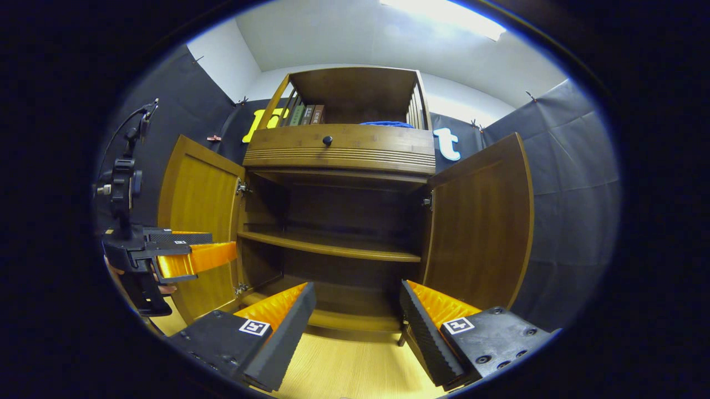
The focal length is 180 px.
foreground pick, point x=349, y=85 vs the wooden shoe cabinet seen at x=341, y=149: the wooden shoe cabinet seen at x=341, y=149
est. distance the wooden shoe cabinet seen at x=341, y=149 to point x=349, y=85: 530 mm
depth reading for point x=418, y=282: 391 mm
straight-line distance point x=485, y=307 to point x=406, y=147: 434 mm
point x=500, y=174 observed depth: 178 mm
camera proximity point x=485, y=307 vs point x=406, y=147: point x=485, y=307
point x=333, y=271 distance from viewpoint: 789 mm
